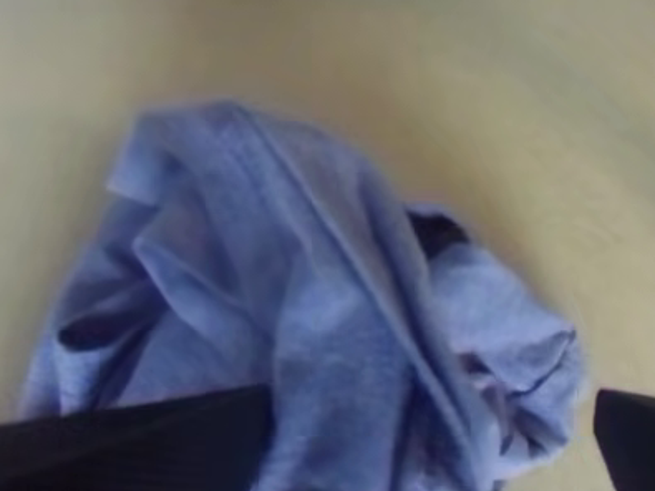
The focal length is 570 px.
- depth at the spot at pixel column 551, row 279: 254 mm
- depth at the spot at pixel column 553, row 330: 192 mm
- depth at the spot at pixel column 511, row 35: 318 mm
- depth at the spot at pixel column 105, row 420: 72 mm
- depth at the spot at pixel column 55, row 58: 272 mm
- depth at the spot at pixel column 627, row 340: 245 mm
